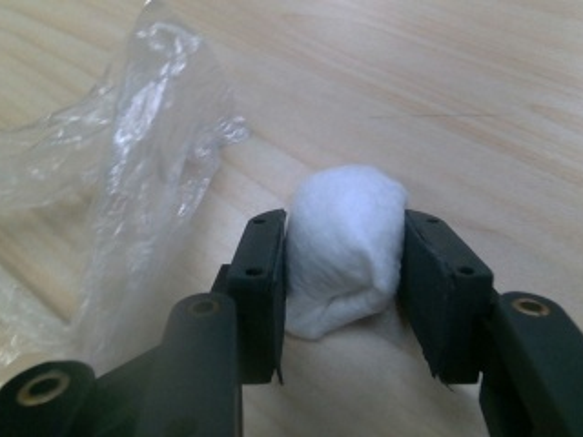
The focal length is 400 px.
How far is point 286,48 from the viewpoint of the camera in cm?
15.6

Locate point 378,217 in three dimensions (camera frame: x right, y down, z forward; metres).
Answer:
(0.020, 0.000, 0.090)

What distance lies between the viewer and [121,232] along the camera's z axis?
104mm

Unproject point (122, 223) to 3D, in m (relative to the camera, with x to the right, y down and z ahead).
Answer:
(-0.043, 0.001, 0.104)

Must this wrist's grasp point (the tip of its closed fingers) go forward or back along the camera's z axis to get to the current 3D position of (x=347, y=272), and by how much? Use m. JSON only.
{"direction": "back", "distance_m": 0.026}

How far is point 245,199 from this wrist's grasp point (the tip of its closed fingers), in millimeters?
37

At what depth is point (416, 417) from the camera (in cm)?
9.7

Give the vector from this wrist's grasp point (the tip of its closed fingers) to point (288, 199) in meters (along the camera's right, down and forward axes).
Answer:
(-0.014, -0.015, 0.016)

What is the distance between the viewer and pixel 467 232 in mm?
115

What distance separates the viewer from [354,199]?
91mm

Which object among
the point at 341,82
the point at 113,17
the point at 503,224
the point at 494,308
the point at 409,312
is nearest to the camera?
the point at 494,308

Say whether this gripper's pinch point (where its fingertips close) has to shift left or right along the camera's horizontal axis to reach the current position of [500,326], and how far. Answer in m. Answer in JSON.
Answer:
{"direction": "right", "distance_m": 0.021}

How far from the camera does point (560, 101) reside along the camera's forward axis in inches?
5.10

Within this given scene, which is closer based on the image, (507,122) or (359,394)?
(359,394)

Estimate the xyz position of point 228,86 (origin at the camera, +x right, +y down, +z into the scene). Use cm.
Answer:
(-2.2, -4.7, 14.1)

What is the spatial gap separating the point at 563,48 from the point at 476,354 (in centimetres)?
12.7

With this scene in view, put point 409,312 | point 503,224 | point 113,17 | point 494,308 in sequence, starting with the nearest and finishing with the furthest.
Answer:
point 494,308 → point 409,312 → point 503,224 → point 113,17

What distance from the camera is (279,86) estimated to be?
0.485 feet

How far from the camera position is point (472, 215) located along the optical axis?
11.7 centimetres

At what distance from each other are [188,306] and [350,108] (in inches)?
3.81

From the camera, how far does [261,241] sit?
3.35 inches

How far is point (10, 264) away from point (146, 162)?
6.7cm

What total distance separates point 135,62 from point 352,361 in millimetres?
96

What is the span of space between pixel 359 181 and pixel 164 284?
5.9 cm

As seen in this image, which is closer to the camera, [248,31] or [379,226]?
[379,226]

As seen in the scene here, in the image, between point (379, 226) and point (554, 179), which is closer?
point (379, 226)

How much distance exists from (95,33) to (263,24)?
0.074m
